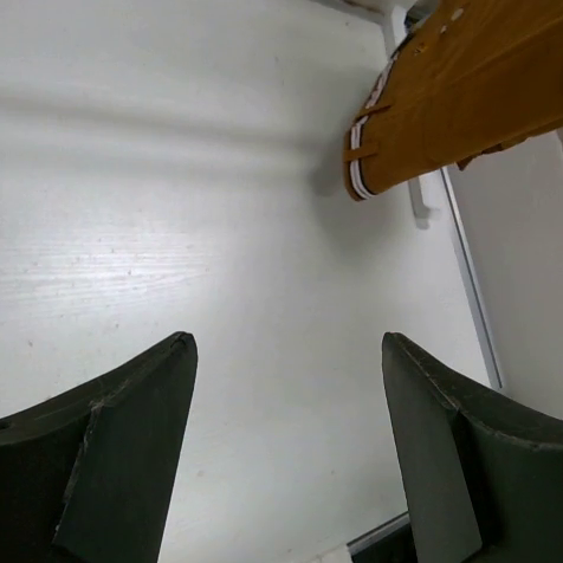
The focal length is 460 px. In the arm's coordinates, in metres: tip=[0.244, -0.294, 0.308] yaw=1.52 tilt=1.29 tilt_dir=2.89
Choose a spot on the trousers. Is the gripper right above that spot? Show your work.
Trousers: at (492, 83)
Spot straight below the gripper: (98, 408)
Offset right in the picture ≈ 0.224 m
Offset up in the picture ≈ 0.254 m
Picture right, in the arm's axes = (cos(yaw), sin(yaw)) = (cos(1.52), sin(1.52)) = (0.051, 0.999)
Picture up, in the arm's axes = (-sin(yaw), cos(yaw)) = (-0.999, 0.051)
Move = offset right · picture right + offset up · picture up = 0.224 · (0.051, 0.999) + 0.254 · (-0.999, 0.051) = (-0.242, 0.237) m
New position = tip + move = (0.244, -0.294) + (-0.242, 0.237) = (0.002, -0.057) m
Distance to move = √((-0.242)² + 0.237²) = 0.339 m
Lined up (within 0.02 m)? 0.339 ≥ 0.02, so no
